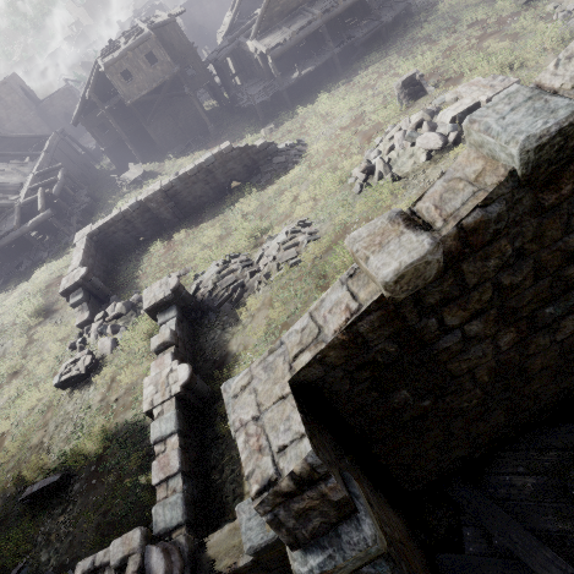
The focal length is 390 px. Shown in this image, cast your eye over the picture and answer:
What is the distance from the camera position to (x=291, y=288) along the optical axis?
13.8 metres

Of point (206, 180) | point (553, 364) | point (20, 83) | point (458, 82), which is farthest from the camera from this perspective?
point (20, 83)

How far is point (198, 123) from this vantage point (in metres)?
35.7

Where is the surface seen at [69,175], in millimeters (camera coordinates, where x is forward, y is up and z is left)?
(32561, 9547, 18586)

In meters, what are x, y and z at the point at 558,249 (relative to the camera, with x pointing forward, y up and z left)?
(4.11, 0.40, -2.79)

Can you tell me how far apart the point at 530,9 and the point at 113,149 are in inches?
1392

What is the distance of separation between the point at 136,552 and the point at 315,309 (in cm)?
554

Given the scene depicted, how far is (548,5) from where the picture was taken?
1992 centimetres

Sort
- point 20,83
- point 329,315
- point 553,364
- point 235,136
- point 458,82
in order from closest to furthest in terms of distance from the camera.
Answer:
point 329,315
point 553,364
point 458,82
point 235,136
point 20,83

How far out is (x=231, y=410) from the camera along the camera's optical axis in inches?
168

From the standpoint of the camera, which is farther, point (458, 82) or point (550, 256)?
point (458, 82)

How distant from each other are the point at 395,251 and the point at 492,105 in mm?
1581

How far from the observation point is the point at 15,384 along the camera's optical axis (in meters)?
17.8

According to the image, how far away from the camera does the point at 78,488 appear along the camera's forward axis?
1201cm

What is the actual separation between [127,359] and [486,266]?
14725 mm

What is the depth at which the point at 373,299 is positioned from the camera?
3.75m

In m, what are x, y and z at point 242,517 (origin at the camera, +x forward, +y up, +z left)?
(6.59, -3.80, 0.74)

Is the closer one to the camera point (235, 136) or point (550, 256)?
point (550, 256)

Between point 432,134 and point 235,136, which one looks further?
point 235,136

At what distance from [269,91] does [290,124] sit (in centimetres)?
469

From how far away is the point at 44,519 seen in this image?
11650mm

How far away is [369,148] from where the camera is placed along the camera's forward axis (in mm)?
18088

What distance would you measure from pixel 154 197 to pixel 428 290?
2123 cm
